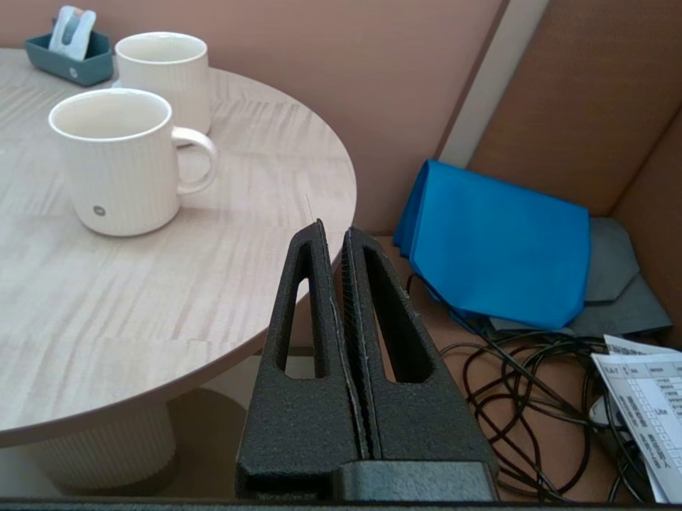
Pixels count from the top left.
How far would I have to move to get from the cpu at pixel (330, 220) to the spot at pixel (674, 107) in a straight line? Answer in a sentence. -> I'd need a view that shows the cpu, and this one doesn't.
Point to any cup. -> (120, 160)
